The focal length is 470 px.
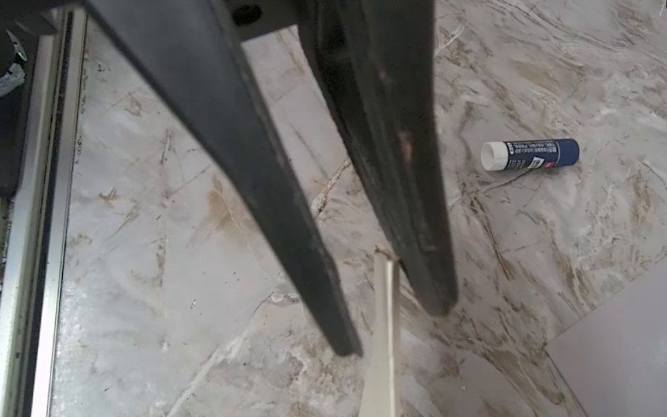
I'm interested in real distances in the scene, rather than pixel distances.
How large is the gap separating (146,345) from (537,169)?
36.5 cm

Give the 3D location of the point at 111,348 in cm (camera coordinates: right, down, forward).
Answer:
(-13.8, 8.5, 31.4)

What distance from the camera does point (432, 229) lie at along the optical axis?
8.0 centimetres

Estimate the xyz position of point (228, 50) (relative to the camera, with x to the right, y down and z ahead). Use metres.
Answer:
(-0.014, -0.020, 0.068)

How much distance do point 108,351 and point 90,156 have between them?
14.1cm

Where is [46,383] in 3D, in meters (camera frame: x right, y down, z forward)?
(-0.170, 0.100, 0.301)

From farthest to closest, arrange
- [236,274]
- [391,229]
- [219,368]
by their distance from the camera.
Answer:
[236,274] > [219,368] > [391,229]

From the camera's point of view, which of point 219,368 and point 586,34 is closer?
point 219,368

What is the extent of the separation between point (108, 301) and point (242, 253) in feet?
0.296

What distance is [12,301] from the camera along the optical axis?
0.322m

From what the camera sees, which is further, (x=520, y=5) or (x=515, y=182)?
(x=520, y=5)

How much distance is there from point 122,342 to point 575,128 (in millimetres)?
456

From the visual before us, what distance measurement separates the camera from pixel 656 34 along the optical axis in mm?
587

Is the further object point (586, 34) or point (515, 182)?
point (586, 34)

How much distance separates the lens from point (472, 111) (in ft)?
1.523

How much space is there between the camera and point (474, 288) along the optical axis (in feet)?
1.213

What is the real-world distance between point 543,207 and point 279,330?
10.47 inches

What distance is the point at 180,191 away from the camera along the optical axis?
1.226 feet

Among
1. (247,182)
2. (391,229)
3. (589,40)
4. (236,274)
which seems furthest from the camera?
(589,40)

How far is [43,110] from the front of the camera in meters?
0.389

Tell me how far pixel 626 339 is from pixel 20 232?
1.539ft

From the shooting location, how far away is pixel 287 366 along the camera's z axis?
12.68 inches

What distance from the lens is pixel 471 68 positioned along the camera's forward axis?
0.492 metres
